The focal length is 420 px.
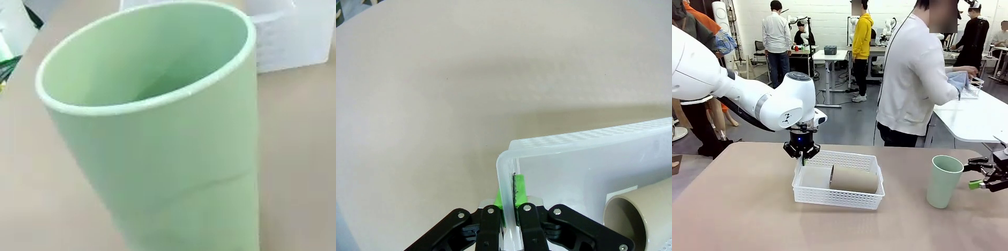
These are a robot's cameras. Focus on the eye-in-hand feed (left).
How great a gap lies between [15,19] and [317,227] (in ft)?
2.671

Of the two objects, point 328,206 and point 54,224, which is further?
point 54,224

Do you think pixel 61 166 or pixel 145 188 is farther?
pixel 61 166

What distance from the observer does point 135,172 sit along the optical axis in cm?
14.1

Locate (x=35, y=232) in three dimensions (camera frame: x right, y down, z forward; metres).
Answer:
(-0.106, 0.082, 0.313)

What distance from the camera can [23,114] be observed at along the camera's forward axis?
1.495ft

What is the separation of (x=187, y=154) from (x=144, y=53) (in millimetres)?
74

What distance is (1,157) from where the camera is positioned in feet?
1.317

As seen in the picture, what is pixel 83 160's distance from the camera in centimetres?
15.1

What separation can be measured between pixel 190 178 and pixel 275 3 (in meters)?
0.456

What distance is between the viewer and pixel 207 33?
18.1 cm

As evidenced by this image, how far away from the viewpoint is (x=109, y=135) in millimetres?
131

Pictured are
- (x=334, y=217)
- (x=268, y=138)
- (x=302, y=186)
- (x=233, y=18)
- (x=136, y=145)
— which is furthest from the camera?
(x=268, y=138)

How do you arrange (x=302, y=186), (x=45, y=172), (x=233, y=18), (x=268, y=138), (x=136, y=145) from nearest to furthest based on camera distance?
(x=136, y=145), (x=233, y=18), (x=302, y=186), (x=268, y=138), (x=45, y=172)

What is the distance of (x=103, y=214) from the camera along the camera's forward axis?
31.1 centimetres

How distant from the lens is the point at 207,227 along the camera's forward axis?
167mm

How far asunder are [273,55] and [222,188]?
0.267 meters

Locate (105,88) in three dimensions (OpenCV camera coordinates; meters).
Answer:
(-0.029, -0.017, 0.192)

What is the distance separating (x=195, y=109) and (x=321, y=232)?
0.557 ft

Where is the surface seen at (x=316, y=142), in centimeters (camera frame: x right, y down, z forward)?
(11.7, 1.3, 31.8)

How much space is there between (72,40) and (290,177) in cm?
19.3

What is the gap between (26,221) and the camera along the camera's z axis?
324 millimetres

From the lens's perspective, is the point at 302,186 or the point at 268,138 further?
the point at 268,138
